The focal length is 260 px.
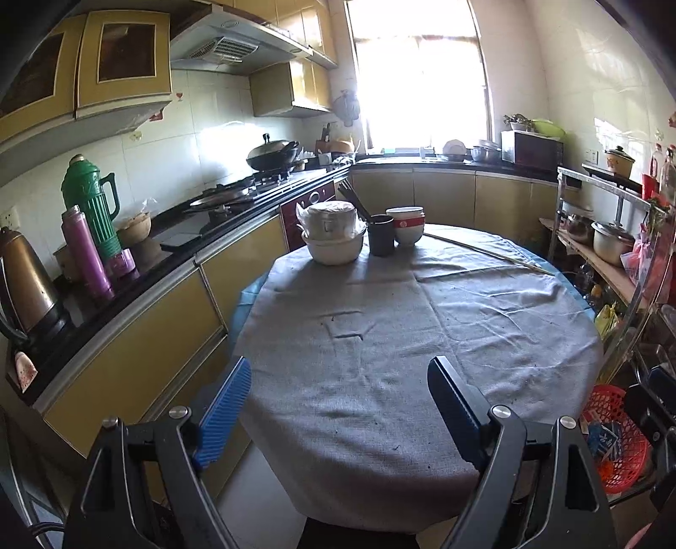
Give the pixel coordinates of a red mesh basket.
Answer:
(616, 439)

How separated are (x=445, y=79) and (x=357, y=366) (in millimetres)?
2389

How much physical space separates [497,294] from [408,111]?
80.00 inches

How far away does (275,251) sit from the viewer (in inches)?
36.02

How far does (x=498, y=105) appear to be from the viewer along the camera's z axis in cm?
143.4

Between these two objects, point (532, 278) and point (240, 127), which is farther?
point (240, 127)

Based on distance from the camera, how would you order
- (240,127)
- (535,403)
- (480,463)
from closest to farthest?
(480,463) < (535,403) < (240,127)

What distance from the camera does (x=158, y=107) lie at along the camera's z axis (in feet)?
1.898

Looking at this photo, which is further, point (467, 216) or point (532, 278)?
point (467, 216)

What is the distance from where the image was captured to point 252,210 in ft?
2.533

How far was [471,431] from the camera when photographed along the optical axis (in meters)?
0.067

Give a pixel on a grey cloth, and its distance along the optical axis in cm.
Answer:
(401, 338), 44.5 cm

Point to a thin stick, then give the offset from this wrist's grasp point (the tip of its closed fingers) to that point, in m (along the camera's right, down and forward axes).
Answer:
[490, 253], offset (0.460, -0.144, 0.545)

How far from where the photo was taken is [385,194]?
5.522 ft

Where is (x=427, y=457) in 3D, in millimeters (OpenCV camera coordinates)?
(111, 204, 255)

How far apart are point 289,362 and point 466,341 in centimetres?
31.1

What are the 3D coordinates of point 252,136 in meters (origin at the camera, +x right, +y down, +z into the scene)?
(-0.569, -1.035, 1.463)

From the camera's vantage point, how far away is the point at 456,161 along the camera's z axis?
1494 mm

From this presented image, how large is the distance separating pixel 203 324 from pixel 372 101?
2.232 meters

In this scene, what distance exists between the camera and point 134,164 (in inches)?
29.57
